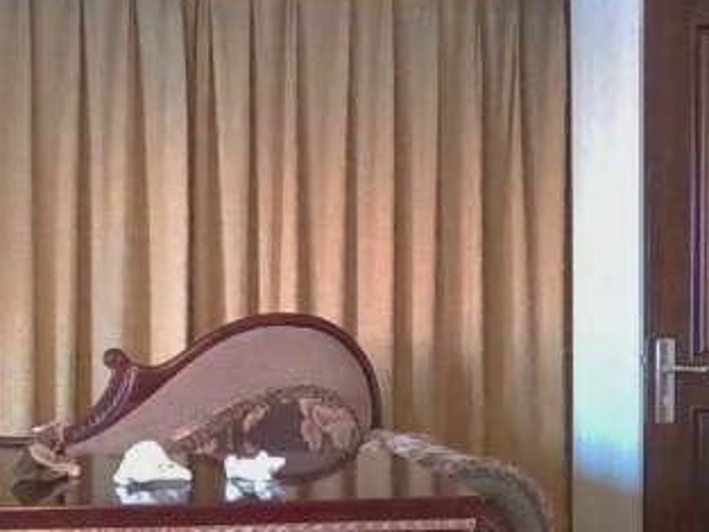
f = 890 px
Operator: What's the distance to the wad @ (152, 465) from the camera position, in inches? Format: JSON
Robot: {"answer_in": 46}
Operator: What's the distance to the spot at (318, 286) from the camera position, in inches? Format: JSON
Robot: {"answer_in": 133}
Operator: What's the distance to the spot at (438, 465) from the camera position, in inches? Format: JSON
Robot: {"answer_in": 77}
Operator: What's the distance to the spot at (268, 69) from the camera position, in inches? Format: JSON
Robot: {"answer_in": 133}
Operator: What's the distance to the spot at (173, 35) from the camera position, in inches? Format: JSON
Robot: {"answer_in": 129}
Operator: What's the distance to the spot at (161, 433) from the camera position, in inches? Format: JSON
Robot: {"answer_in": 99}
